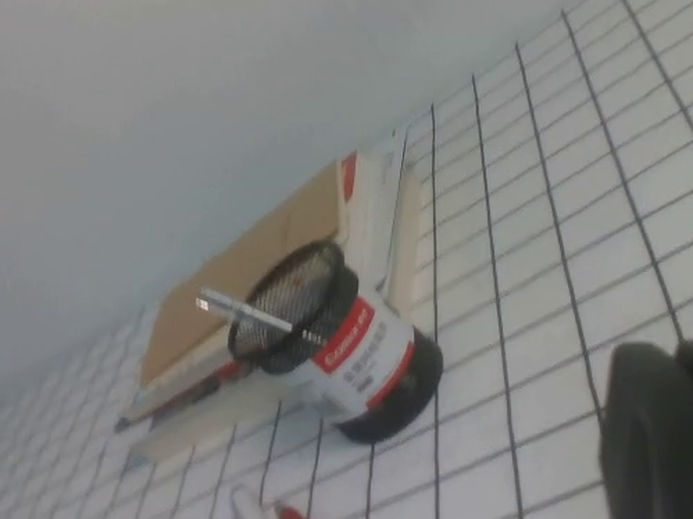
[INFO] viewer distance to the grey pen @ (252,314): 43 cm
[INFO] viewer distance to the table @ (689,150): 44 cm
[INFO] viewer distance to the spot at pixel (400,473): 43 cm
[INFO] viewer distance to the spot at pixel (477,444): 41 cm
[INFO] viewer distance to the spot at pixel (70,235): 85 cm
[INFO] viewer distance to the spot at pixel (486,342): 45 cm
